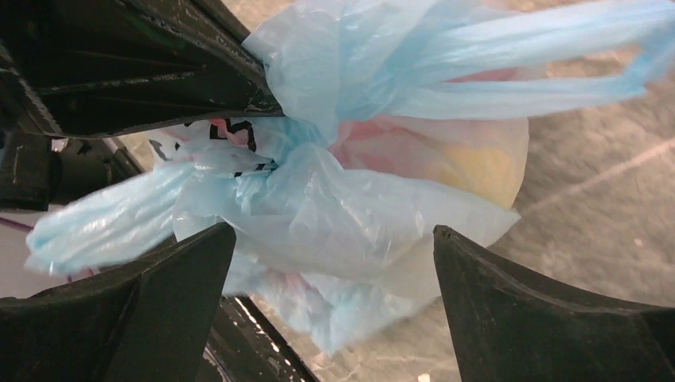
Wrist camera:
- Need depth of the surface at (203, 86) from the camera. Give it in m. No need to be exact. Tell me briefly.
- Roughly 0.12 m.
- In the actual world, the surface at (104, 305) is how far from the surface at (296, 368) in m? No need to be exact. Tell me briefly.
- My estimate is 0.28 m.
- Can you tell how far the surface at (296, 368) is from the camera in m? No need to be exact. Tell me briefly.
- It's 0.32 m away.
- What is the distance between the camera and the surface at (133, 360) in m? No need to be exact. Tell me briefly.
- It's about 0.08 m away.
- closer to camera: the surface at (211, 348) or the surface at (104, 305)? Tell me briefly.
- The nearer one is the surface at (104, 305).
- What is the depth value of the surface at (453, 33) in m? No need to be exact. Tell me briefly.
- Somewhere near 0.12 m.
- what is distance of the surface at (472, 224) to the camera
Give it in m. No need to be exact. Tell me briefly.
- About 0.18 m from the camera.
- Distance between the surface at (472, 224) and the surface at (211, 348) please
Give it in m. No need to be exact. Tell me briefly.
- I get 0.30 m.
